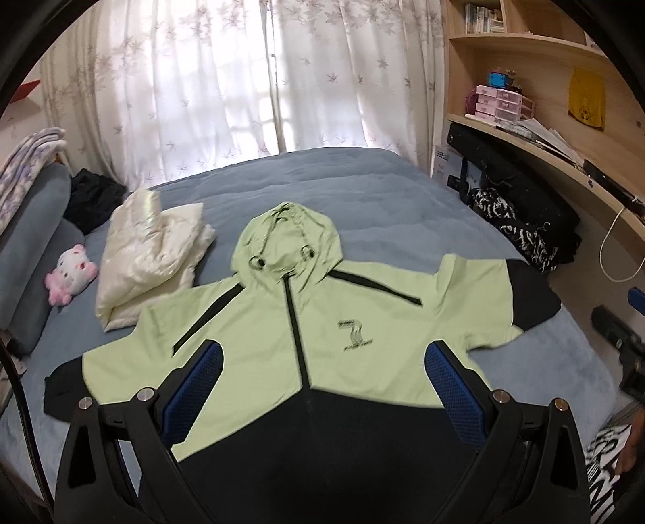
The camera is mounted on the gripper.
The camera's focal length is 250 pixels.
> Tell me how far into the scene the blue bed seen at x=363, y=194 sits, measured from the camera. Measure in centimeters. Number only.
74.9
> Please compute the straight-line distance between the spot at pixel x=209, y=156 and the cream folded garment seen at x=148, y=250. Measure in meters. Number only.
0.911
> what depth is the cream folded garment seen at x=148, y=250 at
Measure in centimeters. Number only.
40.4
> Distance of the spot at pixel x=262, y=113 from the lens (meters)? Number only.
1.005
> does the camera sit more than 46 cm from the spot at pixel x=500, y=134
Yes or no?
yes
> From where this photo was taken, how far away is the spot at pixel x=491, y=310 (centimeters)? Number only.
39.4
